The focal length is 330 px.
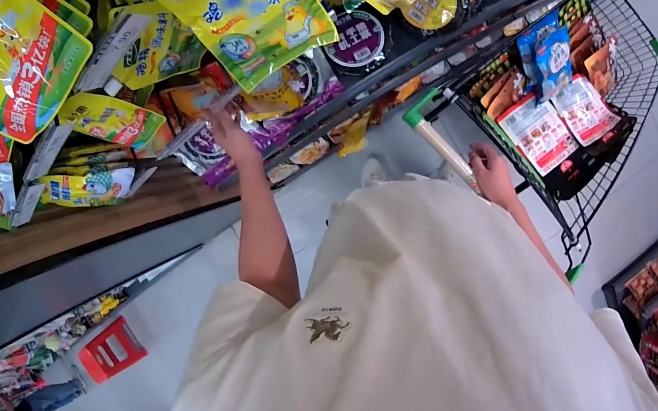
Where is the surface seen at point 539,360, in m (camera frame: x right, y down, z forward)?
(0.145, 0.109, 0.175)

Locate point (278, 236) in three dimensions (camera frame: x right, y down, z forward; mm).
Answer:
(-84, 52, 542)

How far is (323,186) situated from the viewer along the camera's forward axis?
1.807 metres

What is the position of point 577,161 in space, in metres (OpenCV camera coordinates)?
(0.721, -0.132, 0.750)

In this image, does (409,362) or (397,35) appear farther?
(397,35)

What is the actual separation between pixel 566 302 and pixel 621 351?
0.098 metres

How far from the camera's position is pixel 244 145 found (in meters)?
0.581

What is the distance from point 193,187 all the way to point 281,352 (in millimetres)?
884

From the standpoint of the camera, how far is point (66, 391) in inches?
161.32

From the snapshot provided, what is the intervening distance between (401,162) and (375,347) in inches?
59.21

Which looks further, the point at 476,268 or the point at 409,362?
the point at 476,268

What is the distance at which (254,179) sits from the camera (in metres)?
0.574

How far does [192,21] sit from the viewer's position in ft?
0.967

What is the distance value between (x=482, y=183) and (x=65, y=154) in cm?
73.7

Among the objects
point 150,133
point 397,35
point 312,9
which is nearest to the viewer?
point 312,9

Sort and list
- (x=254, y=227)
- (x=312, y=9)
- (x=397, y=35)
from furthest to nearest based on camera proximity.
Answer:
(x=397, y=35), (x=254, y=227), (x=312, y=9)

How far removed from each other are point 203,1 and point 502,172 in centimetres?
55.6

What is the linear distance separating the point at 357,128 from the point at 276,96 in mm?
770

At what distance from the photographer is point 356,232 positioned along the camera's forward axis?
1.298ft

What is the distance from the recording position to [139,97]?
444mm

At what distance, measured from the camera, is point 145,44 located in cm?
33.2

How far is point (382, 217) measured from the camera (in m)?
0.384

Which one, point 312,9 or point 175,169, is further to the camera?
point 175,169
